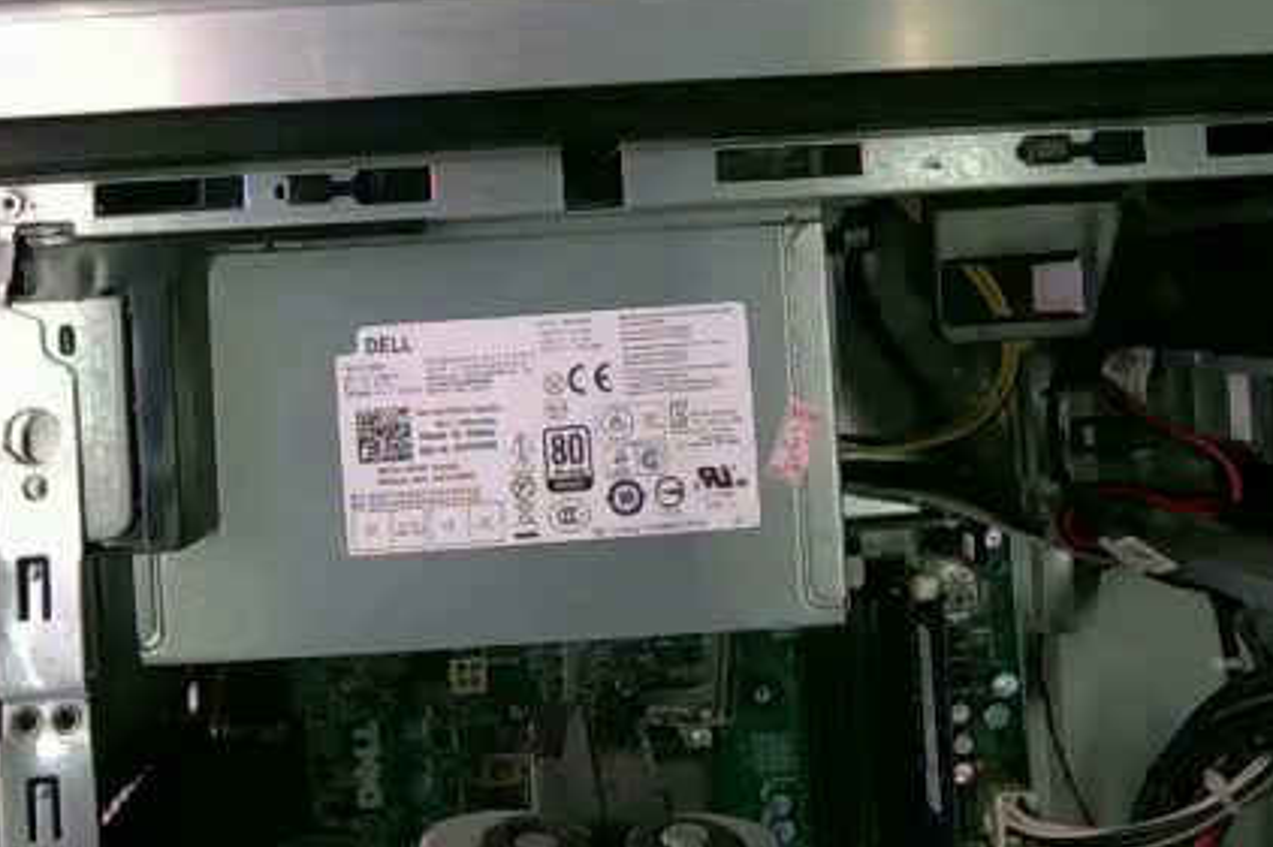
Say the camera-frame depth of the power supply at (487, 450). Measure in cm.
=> 22.3
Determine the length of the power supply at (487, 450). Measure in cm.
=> 11.4
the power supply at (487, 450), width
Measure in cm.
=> 7.7
